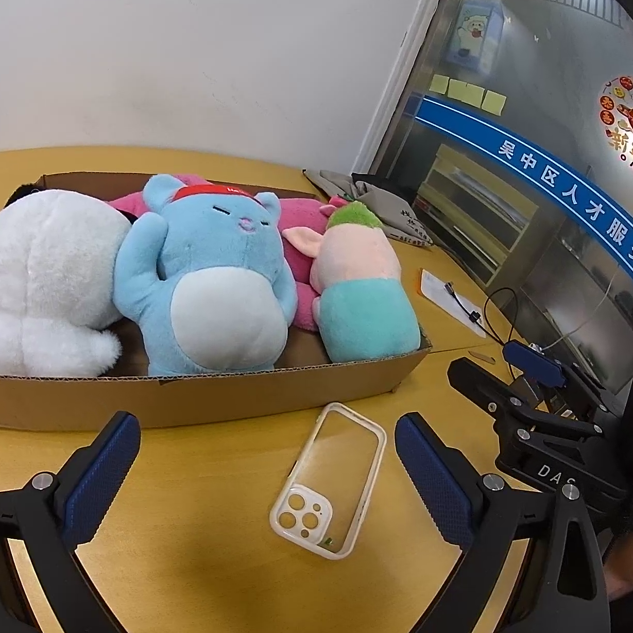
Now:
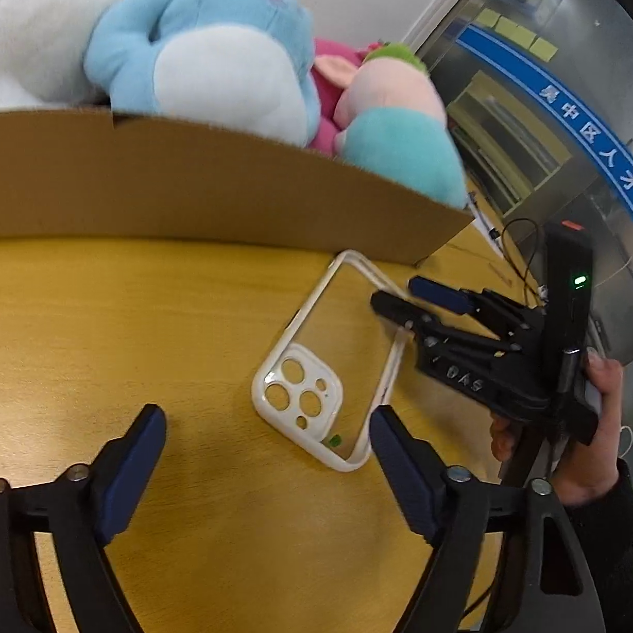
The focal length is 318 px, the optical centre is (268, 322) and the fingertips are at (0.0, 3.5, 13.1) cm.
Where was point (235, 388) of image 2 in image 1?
[256, 520]
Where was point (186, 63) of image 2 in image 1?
[192, 316]
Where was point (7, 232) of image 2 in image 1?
[83, 428]
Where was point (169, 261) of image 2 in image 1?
[199, 441]
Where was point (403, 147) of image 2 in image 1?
[363, 322]
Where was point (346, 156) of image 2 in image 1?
[322, 327]
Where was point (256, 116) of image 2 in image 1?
[247, 345]
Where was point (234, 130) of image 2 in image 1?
[236, 372]
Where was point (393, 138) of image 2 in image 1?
[354, 315]
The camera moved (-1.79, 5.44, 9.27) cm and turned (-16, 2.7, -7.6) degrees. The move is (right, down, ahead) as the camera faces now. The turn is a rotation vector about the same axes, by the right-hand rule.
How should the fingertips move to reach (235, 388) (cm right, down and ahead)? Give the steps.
Same point in image 1: (256, 520)
Lens distortion: too large to triangulate
Depth ≈ 15.7 cm
Right of the camera = (x - centre x) * depth / focal length = (235 - 268) * 15.7 / 318 = -1.6 cm
Down from the camera = (y - centre y) * depth / focal length = (388 - 322) * 15.7 / 318 = 3.3 cm
From the fingertips = (right, down, depth) - fingertips = (-1.6, 3.3, 15.7) - (0.0, 3.5, 13.1) = (-1.6, -0.2, 2.6) cm
Between the fingers? no
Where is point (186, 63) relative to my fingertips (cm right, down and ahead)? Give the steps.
Same point in image 1: (192, 316)
Lens distortion: too large to triangulate
Depth ≈ 11.3 cm
Right of the camera ≈ -4.0 cm
Down from the camera ≈ -12.7 cm
From the fingertips = (right, down, depth) - fingertips = (-4.0, -12.7, 11.3) - (0.0, 3.5, 13.1) = (-4.0, -16.2, -1.8) cm
Between the fingers? no
